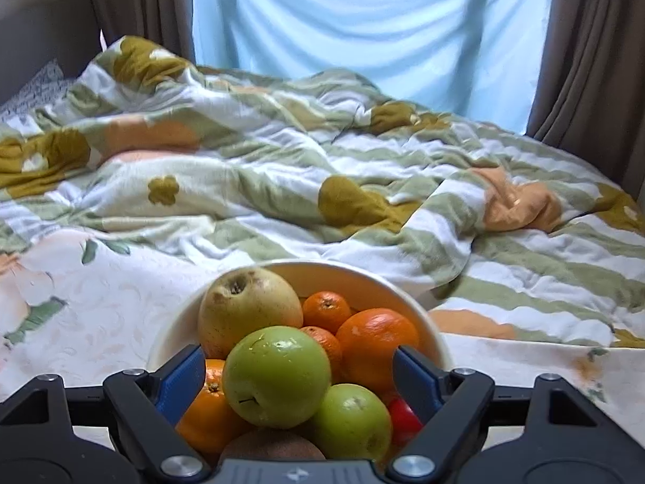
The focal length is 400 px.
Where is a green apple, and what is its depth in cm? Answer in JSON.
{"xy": [277, 373], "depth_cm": 17.7}
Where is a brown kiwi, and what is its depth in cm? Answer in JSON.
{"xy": [265, 442], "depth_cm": 17.2}
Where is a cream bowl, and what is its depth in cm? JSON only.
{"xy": [365, 289], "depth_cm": 29.3}
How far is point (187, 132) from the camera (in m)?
0.826
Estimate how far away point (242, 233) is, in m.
0.661
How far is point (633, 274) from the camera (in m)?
0.556
